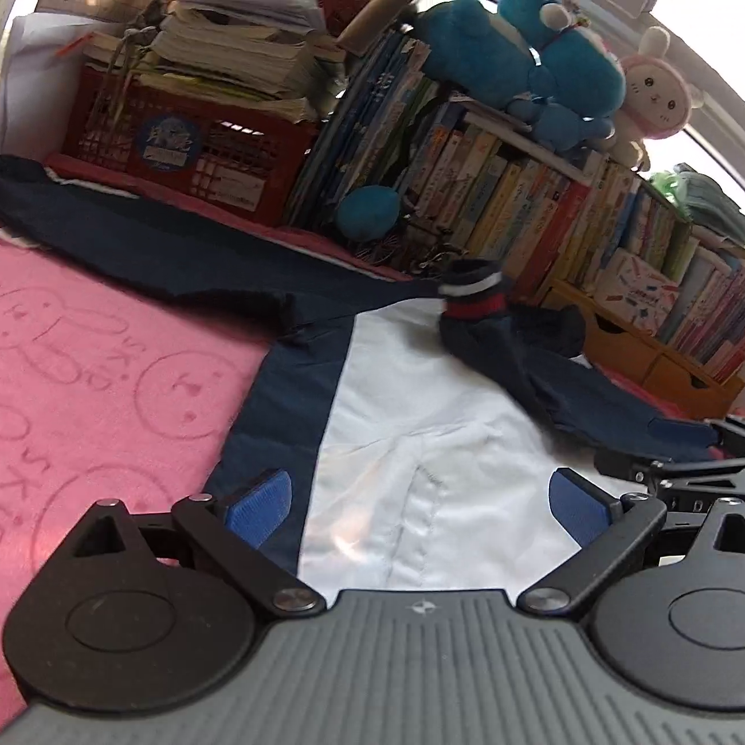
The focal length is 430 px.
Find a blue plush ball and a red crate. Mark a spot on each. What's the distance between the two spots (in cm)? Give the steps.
Blue plush ball: at (365, 215), depth ≈ 47.2 cm
Red crate: at (238, 159), depth ≈ 43.6 cm
Gap in the image plane ≈ 17.2 cm
Depth gap = 47.2 - 43.6 = 3.6 cm
Total distance = √(gap in the image plane² + depth gap²) = √(17.2² + 3.6²) = 17.6 cm
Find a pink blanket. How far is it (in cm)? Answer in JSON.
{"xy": [97, 391], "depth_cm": 16.9}
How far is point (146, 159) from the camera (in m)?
0.413
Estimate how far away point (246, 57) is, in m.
0.338
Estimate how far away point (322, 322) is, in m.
0.294
